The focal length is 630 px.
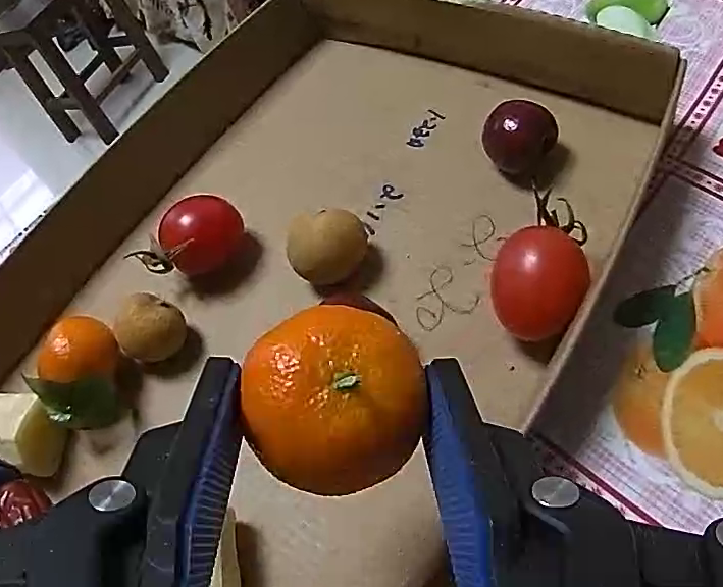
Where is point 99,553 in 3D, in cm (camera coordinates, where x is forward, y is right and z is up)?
(6.9, -3.2, -3.4)

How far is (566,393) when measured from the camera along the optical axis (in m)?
0.189

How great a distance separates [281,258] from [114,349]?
73 mm

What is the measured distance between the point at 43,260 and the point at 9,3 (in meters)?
2.968

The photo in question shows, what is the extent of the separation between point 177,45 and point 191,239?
2009 mm

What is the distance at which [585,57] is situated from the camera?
9.00 inches

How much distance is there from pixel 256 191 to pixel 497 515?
21.1 centimetres

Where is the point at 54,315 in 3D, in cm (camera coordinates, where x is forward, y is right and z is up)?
(26.1, -13.8, -1.3)

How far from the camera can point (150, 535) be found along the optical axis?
2.98 inches

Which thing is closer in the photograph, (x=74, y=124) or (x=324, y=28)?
(x=324, y=28)

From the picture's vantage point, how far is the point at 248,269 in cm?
24.4

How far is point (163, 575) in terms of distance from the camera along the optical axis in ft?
0.232

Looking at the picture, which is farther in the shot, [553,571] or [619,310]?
[619,310]

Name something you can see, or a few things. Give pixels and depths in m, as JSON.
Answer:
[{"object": "mandarin", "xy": [332, 397], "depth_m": 0.106}]

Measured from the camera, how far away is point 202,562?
0.263 ft

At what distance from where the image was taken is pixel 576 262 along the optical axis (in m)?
0.179

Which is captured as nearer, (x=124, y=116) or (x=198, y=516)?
(x=198, y=516)

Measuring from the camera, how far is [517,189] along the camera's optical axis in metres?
0.230
